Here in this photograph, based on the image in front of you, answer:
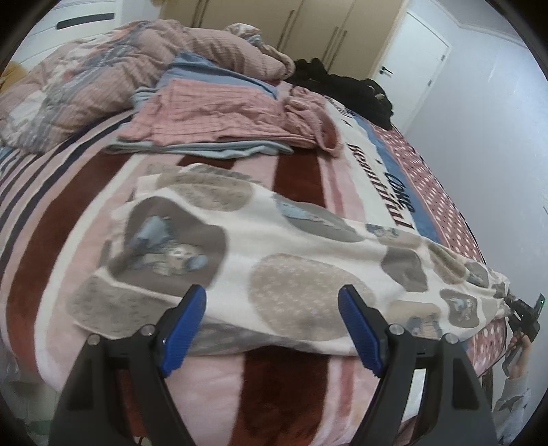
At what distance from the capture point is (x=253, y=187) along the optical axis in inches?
8.73

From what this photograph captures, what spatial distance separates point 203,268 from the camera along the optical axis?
0.15 metres

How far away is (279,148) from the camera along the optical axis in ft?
1.07

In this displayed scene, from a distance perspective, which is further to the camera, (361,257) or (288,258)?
(361,257)

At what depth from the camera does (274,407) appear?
0.12 meters

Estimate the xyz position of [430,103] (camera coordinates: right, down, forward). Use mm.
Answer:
(2092, -1681, 1791)

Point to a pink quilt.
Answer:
[85, 79]

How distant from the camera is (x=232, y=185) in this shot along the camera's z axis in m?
0.22

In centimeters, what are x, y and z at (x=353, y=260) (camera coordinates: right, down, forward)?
(8.6, 3.1, 20.9)

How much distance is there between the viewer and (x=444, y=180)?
164.5 cm

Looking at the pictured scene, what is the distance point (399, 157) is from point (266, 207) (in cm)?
63.1

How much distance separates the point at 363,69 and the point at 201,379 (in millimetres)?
2290

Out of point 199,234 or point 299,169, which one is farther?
point 299,169

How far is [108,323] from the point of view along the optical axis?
0.10m

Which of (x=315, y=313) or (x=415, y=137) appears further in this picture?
(x=415, y=137)

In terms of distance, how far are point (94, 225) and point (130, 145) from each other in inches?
5.46

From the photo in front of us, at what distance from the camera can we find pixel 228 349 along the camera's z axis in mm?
138

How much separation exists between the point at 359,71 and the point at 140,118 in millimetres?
2061
